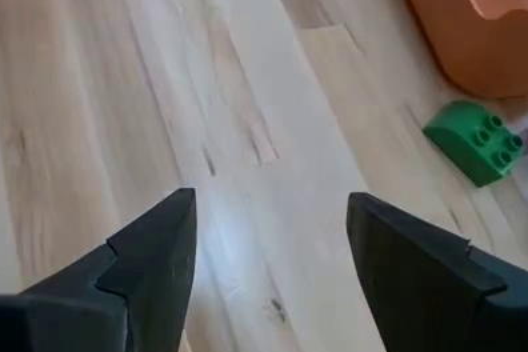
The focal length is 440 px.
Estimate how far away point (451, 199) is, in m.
0.248
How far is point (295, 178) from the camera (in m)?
0.230
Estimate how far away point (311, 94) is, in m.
0.255
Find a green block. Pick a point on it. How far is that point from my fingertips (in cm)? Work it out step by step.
Where the fingertips would meet: pixel (274, 208), depth ≈ 10.9 cm
Green block: pixel (467, 132), depth ≈ 25.1 cm
Forward = object depth - fingertip depth = 25.1 - 10.9 = 14.2 cm
Right of the fingertips ≈ 12.6 cm
Down from the fingertips ≈ -1.9 cm
Total distance = √(forward² + right² + down²) = √(14.2² + 12.6² + (-1.9)²) = 19.1 cm
